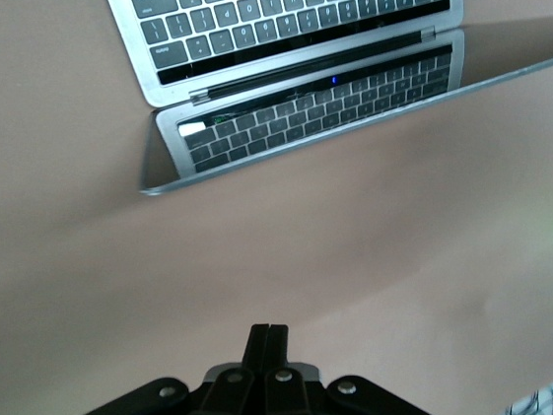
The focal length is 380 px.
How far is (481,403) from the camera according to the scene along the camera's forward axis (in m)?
0.579

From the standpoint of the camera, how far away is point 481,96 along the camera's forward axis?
1.296 feet

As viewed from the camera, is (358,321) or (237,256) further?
(358,321)

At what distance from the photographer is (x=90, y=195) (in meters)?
0.324

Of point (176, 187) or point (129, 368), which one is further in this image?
point (129, 368)

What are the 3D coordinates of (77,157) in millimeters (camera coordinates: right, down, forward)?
(-159, -40, 311)

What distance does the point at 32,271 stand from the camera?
331mm

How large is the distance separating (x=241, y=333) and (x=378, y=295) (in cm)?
16.4

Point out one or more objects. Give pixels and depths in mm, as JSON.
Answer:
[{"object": "laptop", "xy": [301, 21], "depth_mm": 317}]

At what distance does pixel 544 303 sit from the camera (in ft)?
1.778

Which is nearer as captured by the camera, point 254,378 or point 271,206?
point 254,378

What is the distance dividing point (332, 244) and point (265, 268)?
7.5 centimetres

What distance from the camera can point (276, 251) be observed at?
0.390 m

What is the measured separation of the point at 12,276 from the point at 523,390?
72.2 centimetres

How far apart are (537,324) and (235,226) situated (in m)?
0.496

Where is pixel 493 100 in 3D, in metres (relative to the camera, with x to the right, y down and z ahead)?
(0.236, -0.117, 0.401)

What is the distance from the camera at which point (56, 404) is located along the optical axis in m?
0.379

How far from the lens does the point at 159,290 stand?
1.211 feet
